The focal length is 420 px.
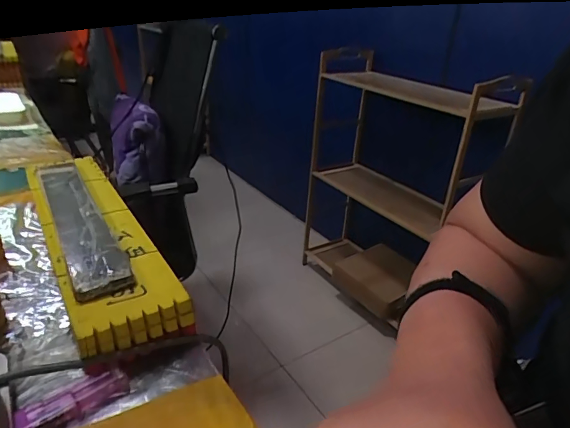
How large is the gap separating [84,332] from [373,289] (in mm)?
1362

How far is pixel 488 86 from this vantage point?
1.016 metres

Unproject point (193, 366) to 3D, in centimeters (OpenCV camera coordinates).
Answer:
(-6.8, 11.3, 31.1)

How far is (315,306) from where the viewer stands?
195.5 centimetres

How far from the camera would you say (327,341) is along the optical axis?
1472 mm

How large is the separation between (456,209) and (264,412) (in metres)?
1.125

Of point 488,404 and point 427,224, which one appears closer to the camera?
point 488,404

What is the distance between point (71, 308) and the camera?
30.7 centimetres

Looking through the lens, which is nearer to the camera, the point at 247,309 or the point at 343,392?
the point at 343,392

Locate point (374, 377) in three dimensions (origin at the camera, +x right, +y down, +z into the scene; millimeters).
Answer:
(304, 553, 1422)

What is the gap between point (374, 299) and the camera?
1530 mm

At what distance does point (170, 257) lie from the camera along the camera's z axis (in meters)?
1.011

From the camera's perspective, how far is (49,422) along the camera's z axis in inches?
10.12

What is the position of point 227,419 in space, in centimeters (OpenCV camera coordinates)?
(-3.7, 13.2, 26.9)

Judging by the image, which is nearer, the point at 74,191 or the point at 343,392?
the point at 74,191

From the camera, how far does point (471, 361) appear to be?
19.7cm

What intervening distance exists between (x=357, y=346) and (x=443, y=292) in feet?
4.177

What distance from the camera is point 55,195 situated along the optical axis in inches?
18.19

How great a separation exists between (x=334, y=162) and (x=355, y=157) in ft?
0.365

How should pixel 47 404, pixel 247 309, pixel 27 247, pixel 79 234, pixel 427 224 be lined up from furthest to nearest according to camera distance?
pixel 247 309 → pixel 427 224 → pixel 27 247 → pixel 79 234 → pixel 47 404

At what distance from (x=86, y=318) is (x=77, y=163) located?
335 mm

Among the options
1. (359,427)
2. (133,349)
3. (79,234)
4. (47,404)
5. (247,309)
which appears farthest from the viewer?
(247,309)

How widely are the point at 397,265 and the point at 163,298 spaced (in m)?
1.407
